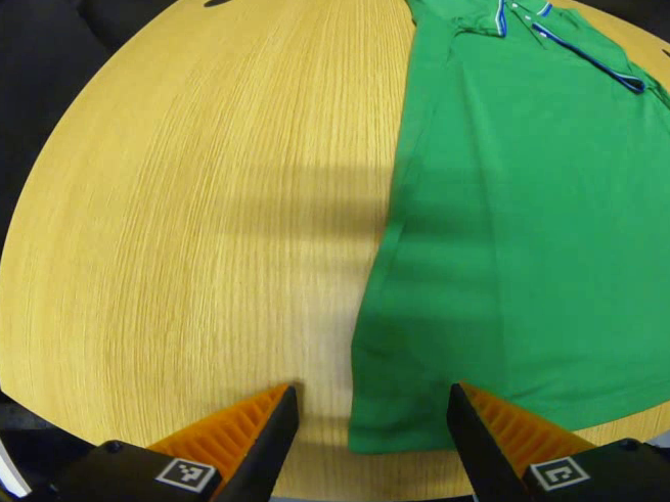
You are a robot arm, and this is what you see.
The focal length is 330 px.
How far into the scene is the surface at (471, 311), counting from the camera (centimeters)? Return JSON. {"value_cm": 14}
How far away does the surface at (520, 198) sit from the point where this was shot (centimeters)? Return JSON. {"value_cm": 16}
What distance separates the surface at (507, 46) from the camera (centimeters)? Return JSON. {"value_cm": 21}
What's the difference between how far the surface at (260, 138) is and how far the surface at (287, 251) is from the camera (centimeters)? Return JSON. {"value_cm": 3}
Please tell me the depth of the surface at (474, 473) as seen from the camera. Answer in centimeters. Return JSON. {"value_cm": 9}
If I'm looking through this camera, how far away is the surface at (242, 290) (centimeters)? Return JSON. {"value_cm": 16}
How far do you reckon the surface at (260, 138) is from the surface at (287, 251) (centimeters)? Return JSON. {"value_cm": 9}
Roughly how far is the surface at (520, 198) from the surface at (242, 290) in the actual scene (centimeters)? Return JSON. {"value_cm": 16}
